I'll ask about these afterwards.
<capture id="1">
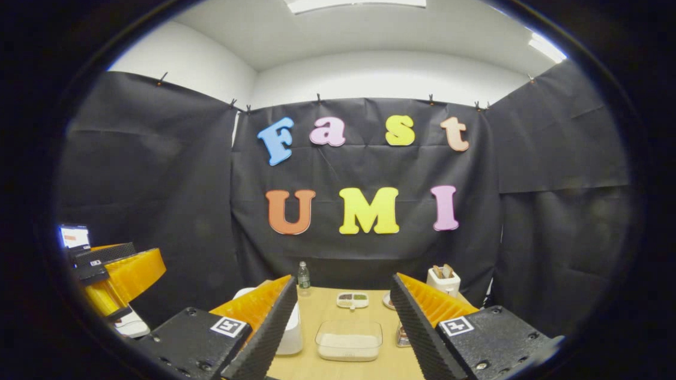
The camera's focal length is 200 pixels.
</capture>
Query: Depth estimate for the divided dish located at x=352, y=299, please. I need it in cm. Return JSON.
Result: {"answer_cm": 83}
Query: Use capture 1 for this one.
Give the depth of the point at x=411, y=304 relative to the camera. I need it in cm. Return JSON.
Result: {"answer_cm": 9}
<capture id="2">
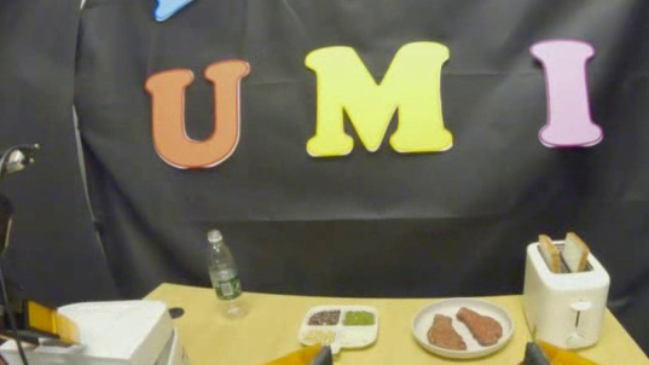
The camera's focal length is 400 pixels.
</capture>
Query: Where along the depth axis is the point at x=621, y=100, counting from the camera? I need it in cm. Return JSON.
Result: {"answer_cm": 76}
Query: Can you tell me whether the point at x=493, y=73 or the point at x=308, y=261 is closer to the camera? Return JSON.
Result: {"answer": "point at x=493, y=73"}
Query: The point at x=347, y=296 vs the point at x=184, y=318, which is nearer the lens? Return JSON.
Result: {"answer": "point at x=184, y=318"}
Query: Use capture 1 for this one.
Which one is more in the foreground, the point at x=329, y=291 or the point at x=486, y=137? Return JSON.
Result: {"answer": "point at x=329, y=291"}
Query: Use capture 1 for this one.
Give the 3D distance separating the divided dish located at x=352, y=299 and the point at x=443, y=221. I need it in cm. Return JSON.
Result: {"answer_cm": 74}
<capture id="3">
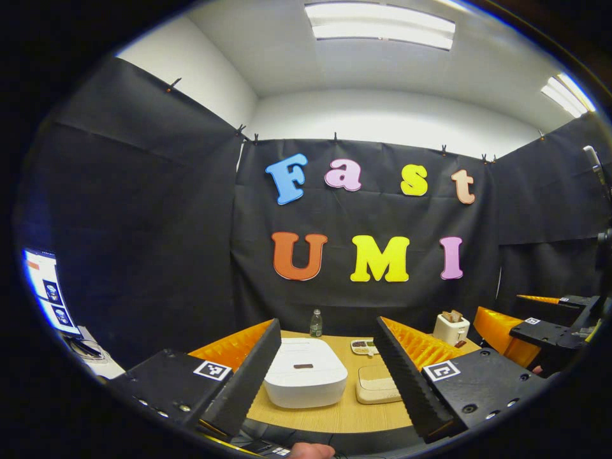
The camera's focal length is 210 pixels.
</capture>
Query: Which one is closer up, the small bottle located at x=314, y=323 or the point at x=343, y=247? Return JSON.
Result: {"answer": "small bottle located at x=314, y=323"}
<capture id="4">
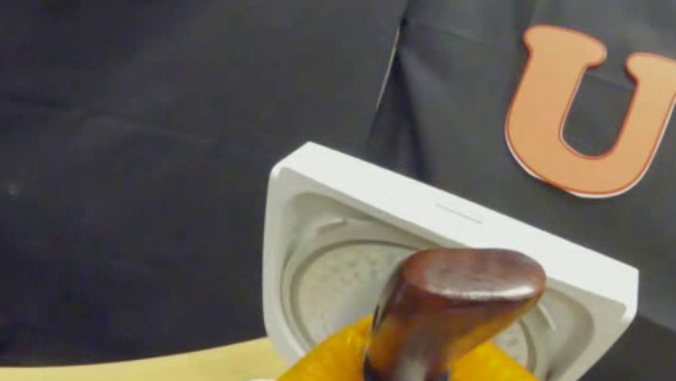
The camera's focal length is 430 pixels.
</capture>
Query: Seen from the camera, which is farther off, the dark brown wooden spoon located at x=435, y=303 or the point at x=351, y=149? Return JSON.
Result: {"answer": "point at x=351, y=149"}
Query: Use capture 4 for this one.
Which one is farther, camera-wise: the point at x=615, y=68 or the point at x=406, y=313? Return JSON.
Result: {"answer": "point at x=615, y=68"}
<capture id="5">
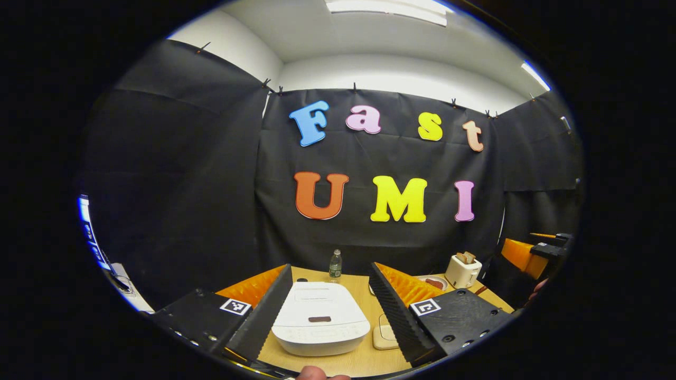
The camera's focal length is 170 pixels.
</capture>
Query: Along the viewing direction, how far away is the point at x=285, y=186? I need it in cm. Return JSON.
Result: {"answer_cm": 103}
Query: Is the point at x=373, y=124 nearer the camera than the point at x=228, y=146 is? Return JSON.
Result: {"answer": false}
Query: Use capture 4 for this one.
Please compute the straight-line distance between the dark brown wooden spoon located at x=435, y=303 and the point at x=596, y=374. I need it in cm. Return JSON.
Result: {"answer_cm": 75}
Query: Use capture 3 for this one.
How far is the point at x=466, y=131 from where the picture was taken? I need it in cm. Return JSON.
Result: {"answer_cm": 130}
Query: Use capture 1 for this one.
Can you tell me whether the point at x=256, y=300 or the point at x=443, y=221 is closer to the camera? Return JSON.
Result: {"answer": "point at x=256, y=300"}
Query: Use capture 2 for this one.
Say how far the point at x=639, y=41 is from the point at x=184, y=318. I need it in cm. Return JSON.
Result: {"answer_cm": 143}
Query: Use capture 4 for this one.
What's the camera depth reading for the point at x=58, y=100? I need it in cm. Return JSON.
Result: {"answer_cm": 71}
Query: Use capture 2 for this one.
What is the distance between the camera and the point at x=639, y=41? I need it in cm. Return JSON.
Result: {"answer_cm": 73}
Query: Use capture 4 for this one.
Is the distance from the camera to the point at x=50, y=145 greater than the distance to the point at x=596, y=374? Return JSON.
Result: {"answer": true}
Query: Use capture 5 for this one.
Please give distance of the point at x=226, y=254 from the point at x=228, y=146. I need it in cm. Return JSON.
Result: {"answer_cm": 70}
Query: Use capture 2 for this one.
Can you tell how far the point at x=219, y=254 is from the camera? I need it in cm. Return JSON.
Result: {"answer_cm": 81}
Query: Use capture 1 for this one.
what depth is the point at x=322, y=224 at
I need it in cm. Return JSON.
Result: {"answer_cm": 114}
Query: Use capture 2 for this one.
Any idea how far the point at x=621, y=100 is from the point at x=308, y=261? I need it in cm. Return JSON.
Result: {"answer_cm": 95}
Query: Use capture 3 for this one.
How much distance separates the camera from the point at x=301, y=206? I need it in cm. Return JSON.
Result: {"answer_cm": 124}
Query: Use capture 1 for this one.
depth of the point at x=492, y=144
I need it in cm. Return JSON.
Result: {"answer_cm": 108}
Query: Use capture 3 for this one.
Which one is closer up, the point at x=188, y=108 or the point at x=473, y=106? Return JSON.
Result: {"answer": "point at x=188, y=108"}
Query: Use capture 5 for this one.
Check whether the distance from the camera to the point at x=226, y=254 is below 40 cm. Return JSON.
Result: {"answer": false}
